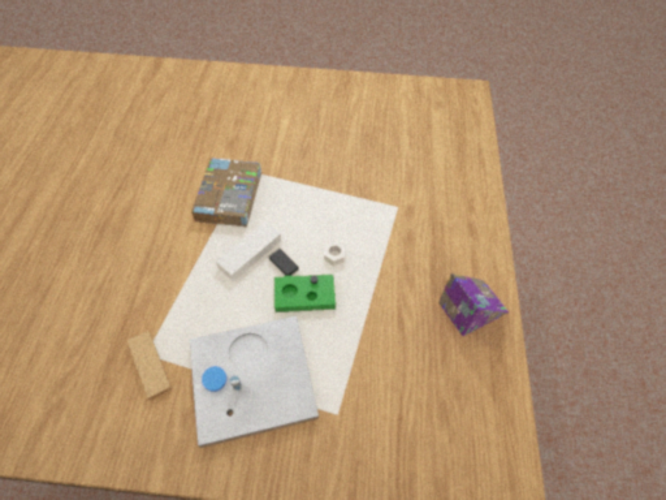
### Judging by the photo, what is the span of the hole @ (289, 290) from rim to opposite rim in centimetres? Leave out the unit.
2.4

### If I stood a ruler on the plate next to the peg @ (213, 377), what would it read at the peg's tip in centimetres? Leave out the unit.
0.8

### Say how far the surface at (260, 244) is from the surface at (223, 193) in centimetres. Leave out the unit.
12.0

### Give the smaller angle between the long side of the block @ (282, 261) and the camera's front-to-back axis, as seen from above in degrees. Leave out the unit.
43

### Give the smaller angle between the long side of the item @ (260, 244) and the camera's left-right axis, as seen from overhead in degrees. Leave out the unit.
48

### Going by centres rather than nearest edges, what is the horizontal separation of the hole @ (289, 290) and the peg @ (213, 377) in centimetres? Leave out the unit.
16.4

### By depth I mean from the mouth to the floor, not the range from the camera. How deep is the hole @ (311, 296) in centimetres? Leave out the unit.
1.1

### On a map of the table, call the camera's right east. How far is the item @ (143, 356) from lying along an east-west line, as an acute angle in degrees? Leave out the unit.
60

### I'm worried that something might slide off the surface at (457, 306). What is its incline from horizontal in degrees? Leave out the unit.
90

